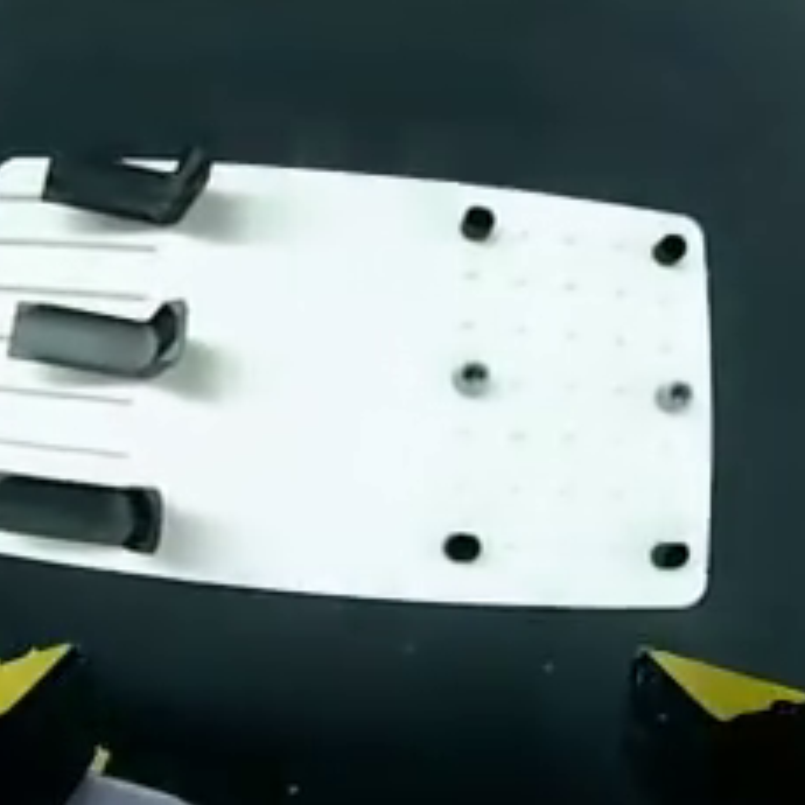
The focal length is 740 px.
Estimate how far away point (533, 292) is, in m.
0.27
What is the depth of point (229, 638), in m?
0.25
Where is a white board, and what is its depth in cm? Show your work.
Location: (313, 446)
Edge pixels: (314, 594), (352, 176)
Size in pixels = √((352 - 314)² + (594 - 176)²) = 420 px
Physical size ≈ 15.8 cm
Depth = focal length · physical size / size in pixels = 740 · 15.8 / 420 = 27.8 cm
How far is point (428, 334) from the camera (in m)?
0.27
